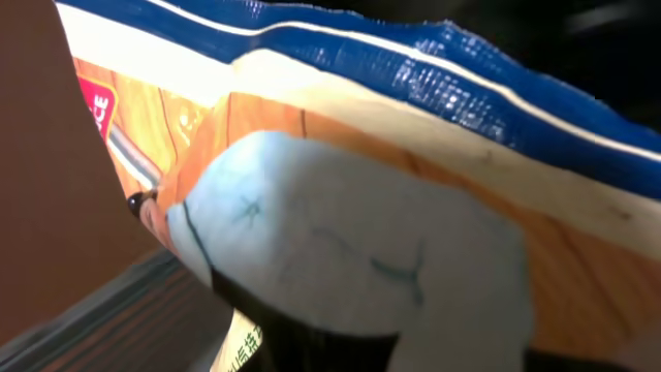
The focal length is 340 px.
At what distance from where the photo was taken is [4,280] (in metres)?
0.383

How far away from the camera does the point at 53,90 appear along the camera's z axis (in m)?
0.388

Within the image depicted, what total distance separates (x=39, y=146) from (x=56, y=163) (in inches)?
1.05

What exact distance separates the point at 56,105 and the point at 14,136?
54 millimetres

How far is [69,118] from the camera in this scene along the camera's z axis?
0.410 meters

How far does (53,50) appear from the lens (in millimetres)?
375

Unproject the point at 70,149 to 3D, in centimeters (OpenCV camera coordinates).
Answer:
(-33.2, -4.7, 42.0)

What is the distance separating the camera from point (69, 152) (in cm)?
42.0

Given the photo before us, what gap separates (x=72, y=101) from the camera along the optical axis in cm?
40.8

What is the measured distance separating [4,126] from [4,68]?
0.062 metres

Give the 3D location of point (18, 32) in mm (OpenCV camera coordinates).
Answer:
(-327, -159, 346)

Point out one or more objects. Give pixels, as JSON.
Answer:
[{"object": "packet", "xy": [414, 155]}]

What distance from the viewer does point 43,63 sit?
1.221 feet

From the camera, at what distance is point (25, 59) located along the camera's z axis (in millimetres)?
359
